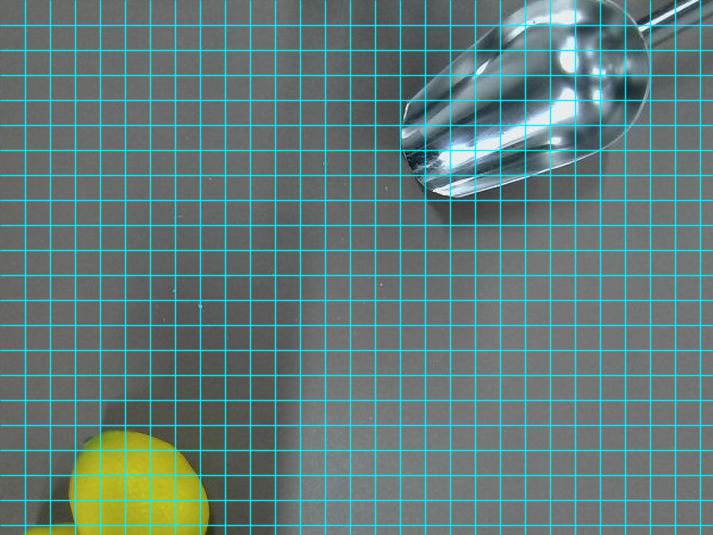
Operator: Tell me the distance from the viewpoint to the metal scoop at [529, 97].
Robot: Looks like 12.8 inches.
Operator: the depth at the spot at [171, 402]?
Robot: 13.6 inches.
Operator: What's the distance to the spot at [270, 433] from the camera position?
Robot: I'd say 13.6 inches.
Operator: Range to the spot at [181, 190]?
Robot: About 13.7 inches.
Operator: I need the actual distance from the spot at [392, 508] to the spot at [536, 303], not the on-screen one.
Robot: My estimate is 6.5 inches.
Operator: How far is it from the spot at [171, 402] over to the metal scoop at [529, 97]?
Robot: Close to 11.8 inches.
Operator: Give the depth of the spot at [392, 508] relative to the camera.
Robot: Approximately 13.6 inches.
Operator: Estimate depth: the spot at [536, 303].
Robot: 13.7 inches or so.
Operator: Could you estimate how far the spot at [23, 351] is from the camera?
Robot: The spot at [23, 351] sits about 13.6 inches away.
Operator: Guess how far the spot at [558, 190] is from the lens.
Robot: The depth is 13.7 inches.
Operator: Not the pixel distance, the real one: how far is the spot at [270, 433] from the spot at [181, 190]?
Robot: 6.7 inches or so.
